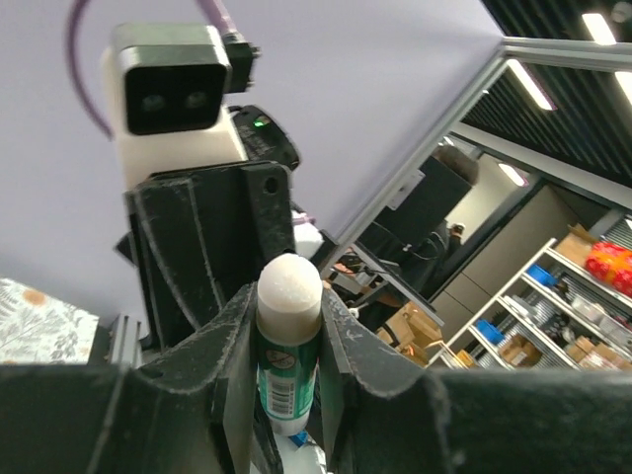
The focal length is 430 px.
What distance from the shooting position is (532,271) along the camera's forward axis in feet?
13.533

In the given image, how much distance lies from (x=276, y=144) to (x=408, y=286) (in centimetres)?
90.7

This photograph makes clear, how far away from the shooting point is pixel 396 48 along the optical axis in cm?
81.1

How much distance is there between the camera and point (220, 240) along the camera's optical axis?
180mm

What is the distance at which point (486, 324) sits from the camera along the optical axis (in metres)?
4.139

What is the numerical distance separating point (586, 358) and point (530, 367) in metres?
0.593

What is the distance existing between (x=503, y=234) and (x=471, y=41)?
13.275ft

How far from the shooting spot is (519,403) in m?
0.033

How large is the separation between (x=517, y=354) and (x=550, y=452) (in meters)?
4.415

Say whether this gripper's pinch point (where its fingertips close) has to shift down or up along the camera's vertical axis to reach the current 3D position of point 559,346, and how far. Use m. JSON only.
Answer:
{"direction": "down", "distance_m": 0.910}

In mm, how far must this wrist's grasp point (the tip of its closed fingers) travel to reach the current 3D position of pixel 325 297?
24

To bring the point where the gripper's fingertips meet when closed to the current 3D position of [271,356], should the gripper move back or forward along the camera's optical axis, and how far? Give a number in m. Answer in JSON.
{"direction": "back", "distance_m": 0.029}

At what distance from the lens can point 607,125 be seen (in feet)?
11.711

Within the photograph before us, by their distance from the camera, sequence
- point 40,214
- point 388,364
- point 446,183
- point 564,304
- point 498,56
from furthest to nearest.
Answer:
point 564,304
point 446,183
point 498,56
point 40,214
point 388,364

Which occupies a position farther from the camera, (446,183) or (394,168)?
(446,183)

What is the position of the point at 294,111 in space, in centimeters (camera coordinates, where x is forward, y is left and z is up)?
(80.8, 4.2, 23.9)

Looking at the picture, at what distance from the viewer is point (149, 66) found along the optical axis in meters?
0.154

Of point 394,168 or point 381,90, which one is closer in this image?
point 381,90

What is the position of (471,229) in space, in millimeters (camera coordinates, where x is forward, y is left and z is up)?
(4840, -1731, 82)

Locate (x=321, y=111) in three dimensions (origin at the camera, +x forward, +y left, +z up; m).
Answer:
(0.822, -0.009, 0.242)

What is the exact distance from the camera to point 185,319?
0.191m

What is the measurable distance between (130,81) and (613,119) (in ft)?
13.645

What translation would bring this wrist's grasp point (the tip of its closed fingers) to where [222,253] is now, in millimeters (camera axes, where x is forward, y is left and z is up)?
(31, 30, 13)

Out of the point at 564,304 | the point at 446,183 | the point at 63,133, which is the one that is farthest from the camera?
the point at 564,304

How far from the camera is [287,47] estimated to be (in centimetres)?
75.3

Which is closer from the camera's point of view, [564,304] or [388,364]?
[388,364]

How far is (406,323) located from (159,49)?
334.9 centimetres
